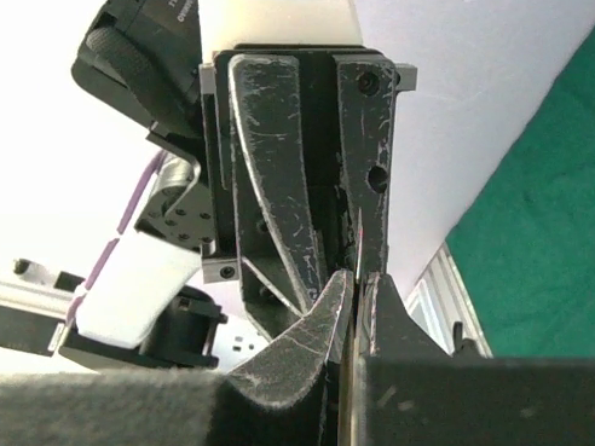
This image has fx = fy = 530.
Q1. Need the farther of the spot at <236, 5> and the spot at <186, 114> from the camera.
(A) the spot at <186, 114> (B) the spot at <236, 5>
A1. (A)

Q2. is the spot at <398, 13> nearer to camera compared to the spot at <201, 345>
(A) No (B) Yes
A2. (A)

Q3. Between the spot at <236, 5> and the spot at <439, 248>, how far is it?
(A) 72.8 cm (B) 30.3 cm (C) 47.0 cm (D) 19.6 cm
A3. (A)

Q4. which one closer to camera, the spot at <571, 210> or the spot at <439, 248>?
(A) the spot at <439, 248> (B) the spot at <571, 210>
A4. (B)

Q5. Depth estimate for the spot at <302, 87>, please.
(A) 40.5 cm (B) 18.0 cm (C) 27.0 cm (D) 60.8 cm
A5. (B)

